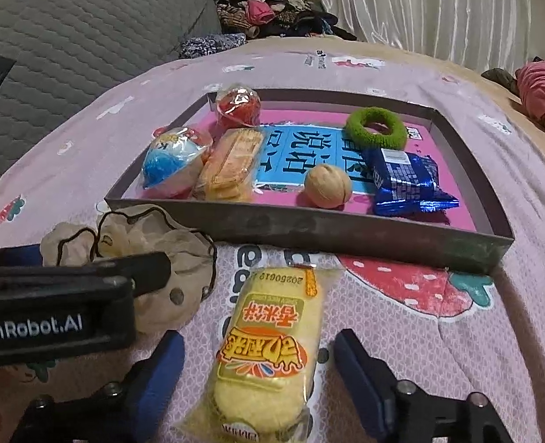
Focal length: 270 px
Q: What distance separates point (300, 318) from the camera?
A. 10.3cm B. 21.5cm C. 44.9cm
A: A. 10.3cm
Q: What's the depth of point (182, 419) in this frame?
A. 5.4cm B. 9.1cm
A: B. 9.1cm
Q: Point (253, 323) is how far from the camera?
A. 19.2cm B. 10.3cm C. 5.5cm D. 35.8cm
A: B. 10.3cm
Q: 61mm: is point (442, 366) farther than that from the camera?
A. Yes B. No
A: A. Yes
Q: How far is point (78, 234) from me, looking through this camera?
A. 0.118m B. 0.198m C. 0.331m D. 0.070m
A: A. 0.118m
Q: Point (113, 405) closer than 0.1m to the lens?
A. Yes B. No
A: A. Yes
